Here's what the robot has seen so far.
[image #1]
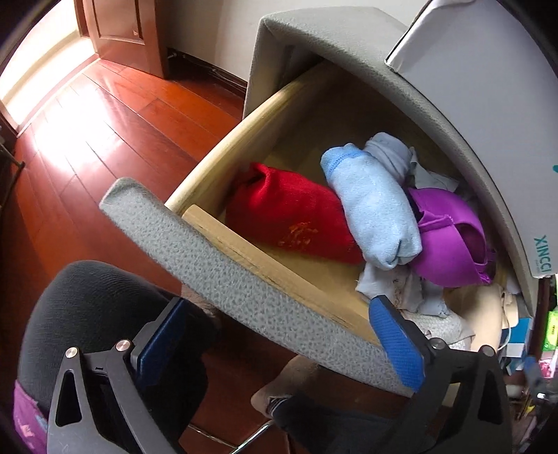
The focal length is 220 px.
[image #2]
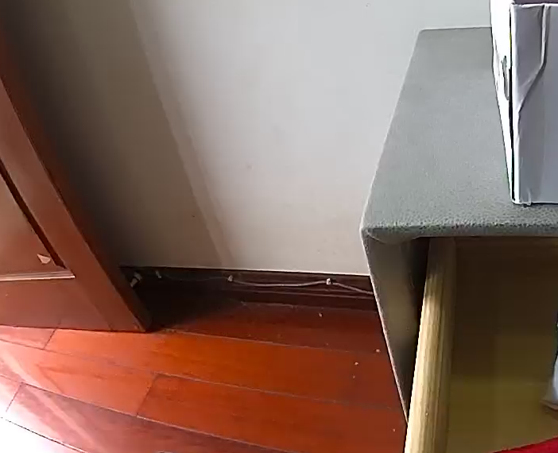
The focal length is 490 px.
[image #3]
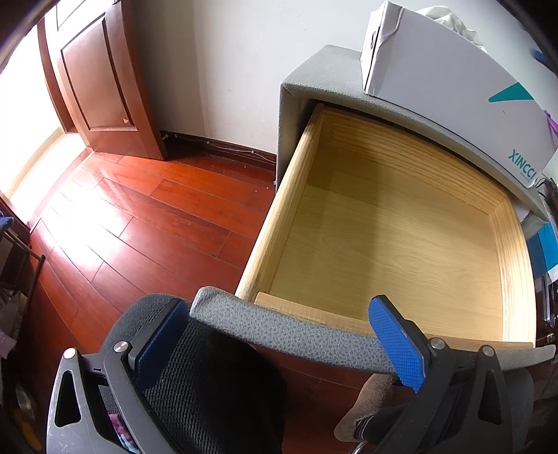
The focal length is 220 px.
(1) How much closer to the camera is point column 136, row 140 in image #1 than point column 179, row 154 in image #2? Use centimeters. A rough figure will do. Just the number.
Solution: 30
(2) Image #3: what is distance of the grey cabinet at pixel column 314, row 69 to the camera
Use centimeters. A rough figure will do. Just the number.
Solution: 21
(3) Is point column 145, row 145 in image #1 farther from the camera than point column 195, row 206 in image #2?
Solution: No.
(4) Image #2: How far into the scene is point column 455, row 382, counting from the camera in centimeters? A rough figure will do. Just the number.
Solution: 33
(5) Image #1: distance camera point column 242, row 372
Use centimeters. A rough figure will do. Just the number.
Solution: 55
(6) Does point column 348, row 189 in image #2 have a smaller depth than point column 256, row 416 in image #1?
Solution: No.
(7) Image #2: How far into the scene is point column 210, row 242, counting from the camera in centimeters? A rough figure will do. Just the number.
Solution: 102
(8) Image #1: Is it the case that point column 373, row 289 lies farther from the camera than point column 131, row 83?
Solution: No.
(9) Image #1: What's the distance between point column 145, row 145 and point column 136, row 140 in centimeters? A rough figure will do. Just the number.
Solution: 5
